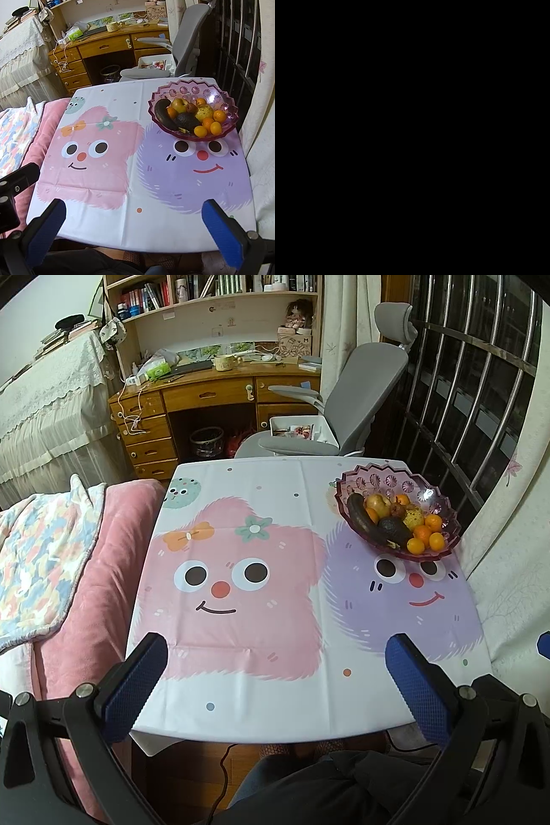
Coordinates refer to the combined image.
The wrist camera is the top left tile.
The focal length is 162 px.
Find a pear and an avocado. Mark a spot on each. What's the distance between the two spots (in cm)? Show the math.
Pear: pixel (179, 104), depth ≈ 45.3 cm
Avocado: pixel (187, 121), depth ≈ 42.0 cm
Difference across the image ≈ 5.7 cm
Depth difference = 45.3 - 42.0 = 3.3 cm
Total distance = √(difference across the image² + depth difference²) = √(5.7² + 3.3²) = 6.6 cm
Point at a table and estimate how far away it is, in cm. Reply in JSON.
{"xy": [133, 230], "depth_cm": 35.3}
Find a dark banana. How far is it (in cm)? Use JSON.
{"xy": [162, 112], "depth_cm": 42.5}
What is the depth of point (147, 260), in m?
0.827
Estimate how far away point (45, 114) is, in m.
0.916
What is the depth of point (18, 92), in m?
1.445
